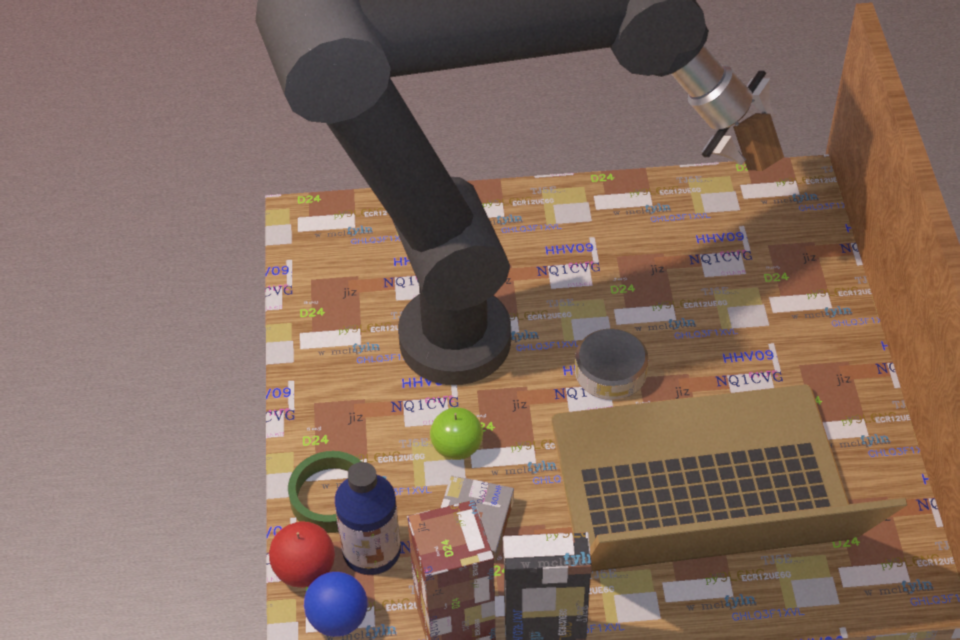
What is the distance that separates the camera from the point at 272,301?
2.033 metres

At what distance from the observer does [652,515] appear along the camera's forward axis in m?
1.812

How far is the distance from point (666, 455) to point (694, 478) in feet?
0.141

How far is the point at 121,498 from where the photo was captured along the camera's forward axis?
2.636m

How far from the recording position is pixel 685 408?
1.905m

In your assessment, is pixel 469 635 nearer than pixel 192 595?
Yes

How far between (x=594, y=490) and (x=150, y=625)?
3.101 ft

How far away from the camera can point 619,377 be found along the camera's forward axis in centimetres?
190.6

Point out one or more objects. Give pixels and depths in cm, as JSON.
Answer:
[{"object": "laptop", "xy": [706, 478], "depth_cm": 184.2}, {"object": "block", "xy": [758, 141], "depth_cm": 187.6}]

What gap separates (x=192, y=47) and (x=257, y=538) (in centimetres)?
117.3

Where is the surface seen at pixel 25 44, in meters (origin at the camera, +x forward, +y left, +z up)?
(3.330, 0.915, 0.555)

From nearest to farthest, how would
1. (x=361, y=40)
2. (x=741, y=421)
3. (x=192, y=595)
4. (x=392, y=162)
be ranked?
(x=361, y=40) < (x=392, y=162) < (x=741, y=421) < (x=192, y=595)

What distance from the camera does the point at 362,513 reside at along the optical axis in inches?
67.03

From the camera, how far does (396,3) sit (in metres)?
1.586

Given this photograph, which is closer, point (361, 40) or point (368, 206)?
point (361, 40)

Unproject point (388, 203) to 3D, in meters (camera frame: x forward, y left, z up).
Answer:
(1.727, 0.096, 0.122)

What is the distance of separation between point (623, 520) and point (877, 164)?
53.2 cm

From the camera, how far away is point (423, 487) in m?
1.856
